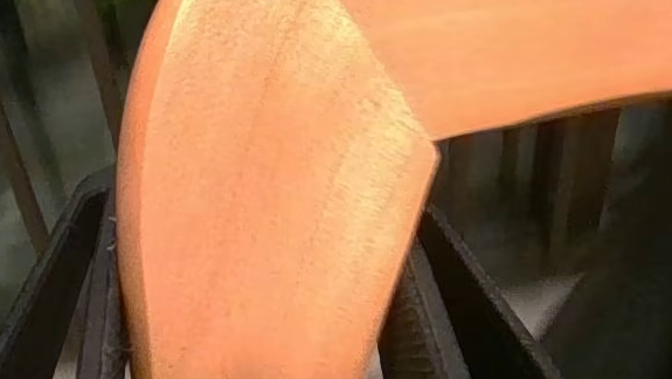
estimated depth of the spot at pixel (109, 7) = 75.7 cm
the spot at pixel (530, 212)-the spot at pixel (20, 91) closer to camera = the spot at pixel (20, 91)
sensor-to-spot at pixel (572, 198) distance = 100.4 cm
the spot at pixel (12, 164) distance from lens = 81.2 cm
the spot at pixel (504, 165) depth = 99.8 cm
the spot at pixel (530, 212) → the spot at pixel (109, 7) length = 60.2 cm
